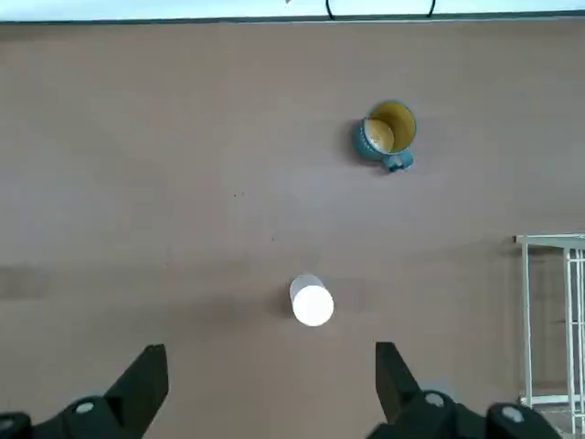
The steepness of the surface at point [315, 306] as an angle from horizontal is 6 degrees.
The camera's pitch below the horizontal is 88 degrees.
